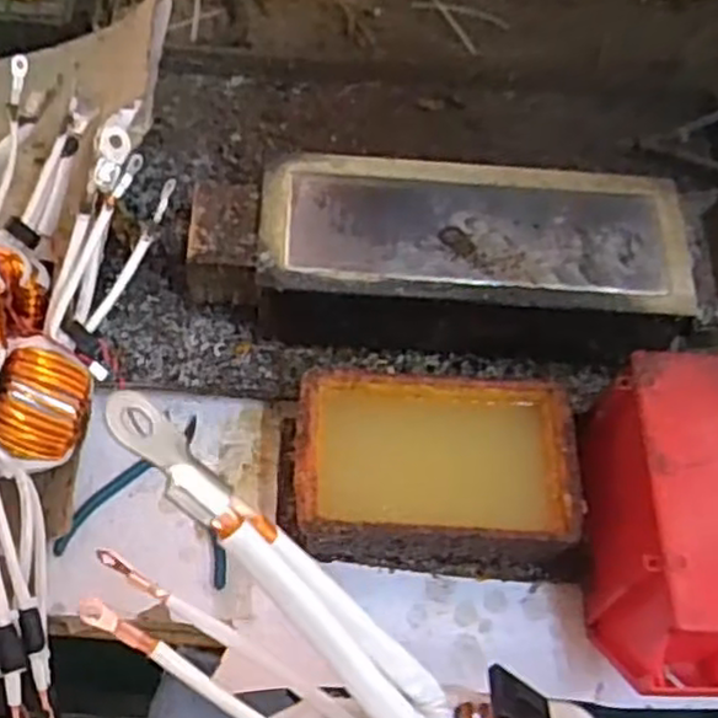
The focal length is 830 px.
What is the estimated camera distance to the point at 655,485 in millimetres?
564

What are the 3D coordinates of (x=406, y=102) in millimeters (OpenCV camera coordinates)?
(45, -248, 923)

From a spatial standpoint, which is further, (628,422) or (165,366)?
(165,366)

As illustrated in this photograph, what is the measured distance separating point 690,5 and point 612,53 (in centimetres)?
13.2

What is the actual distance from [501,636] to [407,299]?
26.8cm

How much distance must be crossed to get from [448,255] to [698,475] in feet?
0.851

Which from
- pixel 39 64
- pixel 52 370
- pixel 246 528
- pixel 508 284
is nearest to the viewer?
pixel 246 528

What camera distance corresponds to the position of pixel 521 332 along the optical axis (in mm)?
713

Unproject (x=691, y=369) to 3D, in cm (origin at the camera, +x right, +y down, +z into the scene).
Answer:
(23.7, 1.4, 62.2)

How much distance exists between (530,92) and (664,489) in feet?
1.799

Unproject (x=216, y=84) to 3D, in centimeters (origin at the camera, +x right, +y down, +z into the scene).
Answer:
(-14.7, -26.6, 91.0)

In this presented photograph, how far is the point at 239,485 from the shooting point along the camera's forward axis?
0.649 m

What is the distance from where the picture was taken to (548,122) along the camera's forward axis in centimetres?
95.8

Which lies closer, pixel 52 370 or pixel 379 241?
pixel 52 370

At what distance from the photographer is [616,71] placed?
39.78 inches

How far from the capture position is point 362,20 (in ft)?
3.344

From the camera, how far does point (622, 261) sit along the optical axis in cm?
72.3

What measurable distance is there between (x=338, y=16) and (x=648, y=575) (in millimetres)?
732

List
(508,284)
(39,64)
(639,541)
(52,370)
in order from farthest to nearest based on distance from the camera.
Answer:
(39,64)
(508,284)
(52,370)
(639,541)

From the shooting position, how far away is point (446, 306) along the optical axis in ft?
2.220

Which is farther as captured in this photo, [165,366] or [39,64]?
[39,64]

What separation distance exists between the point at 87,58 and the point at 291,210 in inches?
11.81

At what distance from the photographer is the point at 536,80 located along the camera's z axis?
985 millimetres
